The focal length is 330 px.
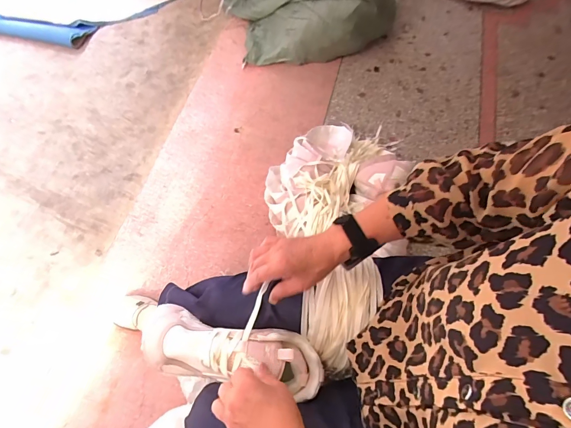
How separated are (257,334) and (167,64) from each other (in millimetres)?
1218

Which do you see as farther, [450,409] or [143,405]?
[143,405]

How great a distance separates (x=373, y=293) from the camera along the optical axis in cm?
47.6

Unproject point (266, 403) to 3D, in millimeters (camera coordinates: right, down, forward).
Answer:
(-20, 194, 337)

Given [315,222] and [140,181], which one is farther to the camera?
[140,181]

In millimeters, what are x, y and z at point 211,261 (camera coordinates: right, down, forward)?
(-217, 138, 954)

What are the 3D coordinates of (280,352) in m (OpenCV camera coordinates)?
(-0.007, 0.188, 0.447)

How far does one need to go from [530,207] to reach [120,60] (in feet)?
4.83

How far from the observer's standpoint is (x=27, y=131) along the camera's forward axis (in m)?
1.17

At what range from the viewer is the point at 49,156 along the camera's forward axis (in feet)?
3.66

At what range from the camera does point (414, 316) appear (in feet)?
1.21

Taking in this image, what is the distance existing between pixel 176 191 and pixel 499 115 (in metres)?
1.19

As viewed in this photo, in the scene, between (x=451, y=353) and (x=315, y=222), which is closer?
(x=451, y=353)

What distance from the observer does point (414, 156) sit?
44.62 inches

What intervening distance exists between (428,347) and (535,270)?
0.13 m

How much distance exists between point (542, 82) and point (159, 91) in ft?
4.89

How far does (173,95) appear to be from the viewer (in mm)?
1221

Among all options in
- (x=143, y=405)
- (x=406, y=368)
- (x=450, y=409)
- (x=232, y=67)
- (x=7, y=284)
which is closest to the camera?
(x=450, y=409)

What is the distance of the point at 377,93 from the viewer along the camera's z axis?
1236 millimetres

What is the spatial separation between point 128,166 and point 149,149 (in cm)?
9.1

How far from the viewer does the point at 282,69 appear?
1.26 meters

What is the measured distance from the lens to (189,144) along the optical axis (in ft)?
3.69

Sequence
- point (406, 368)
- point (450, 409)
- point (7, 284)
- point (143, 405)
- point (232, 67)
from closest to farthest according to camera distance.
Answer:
point (450, 409) → point (406, 368) → point (143, 405) → point (7, 284) → point (232, 67)
